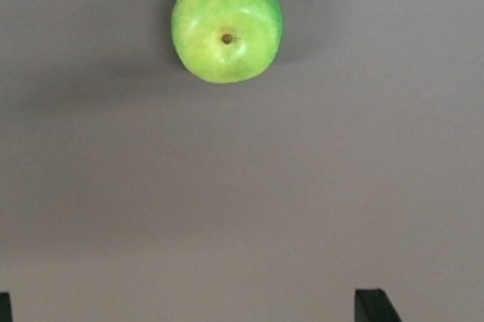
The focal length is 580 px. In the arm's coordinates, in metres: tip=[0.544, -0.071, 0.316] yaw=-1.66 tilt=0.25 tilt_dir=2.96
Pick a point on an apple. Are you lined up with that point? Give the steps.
Apple: pixel (227, 14)
Where the gripper would land: (210, 48)
Error right in the picture ≈ 0.011 m
Error up in the picture ≈ 0.023 m
Picture right, in the arm's axes = (cos(yaw), sin(yaw)) = (cos(-1.66), sin(-1.66)) = (-0.089, -0.996)
Picture up, in the arm's axes = (-sin(yaw), cos(yaw)) = (0.996, -0.089)
Move = error right × picture right + error up × picture up = 0.011 × (-0.089, -0.996) + 0.023 × (0.996, -0.089) = (0.022, -0.013) m
New position = tip + move = (0.544, -0.071) + (0.022, -0.013) = (0.566, -0.084) m
Length of the move = √(0.022² + (-0.013)²) = 0.026 m
Lined up (within 0.02 m)? 0.026 ≥ 0.02, so no
